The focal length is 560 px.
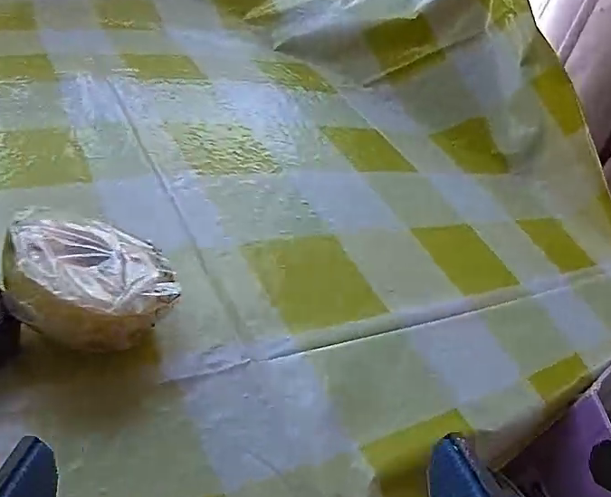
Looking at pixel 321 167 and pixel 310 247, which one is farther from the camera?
pixel 321 167

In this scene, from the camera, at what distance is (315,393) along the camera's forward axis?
0.702 feet

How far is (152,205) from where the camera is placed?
0.875ft

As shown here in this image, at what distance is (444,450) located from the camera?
0.354ft

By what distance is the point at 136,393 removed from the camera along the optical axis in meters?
0.185

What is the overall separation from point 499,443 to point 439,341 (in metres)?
0.057

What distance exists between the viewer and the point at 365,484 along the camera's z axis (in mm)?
189

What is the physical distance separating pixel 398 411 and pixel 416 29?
1.208ft

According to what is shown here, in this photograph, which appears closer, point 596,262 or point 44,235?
point 44,235

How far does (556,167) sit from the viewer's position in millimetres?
438

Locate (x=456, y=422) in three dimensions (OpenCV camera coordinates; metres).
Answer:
(0.067, 0.073, 0.228)

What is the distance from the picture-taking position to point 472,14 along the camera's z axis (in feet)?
1.514

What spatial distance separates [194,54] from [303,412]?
32.7cm

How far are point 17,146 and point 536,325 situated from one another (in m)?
0.307

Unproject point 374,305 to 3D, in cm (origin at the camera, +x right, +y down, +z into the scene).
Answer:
(3.3, 2.7, 26.7)

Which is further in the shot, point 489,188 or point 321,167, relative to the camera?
point 489,188

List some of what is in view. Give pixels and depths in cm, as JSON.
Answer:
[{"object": "yellow-green checked tablecloth", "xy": [242, 169], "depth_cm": 31.7}, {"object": "plastic-wrapped half fruit", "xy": [87, 283], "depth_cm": 16.6}]

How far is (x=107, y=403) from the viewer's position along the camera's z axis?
0.584ft
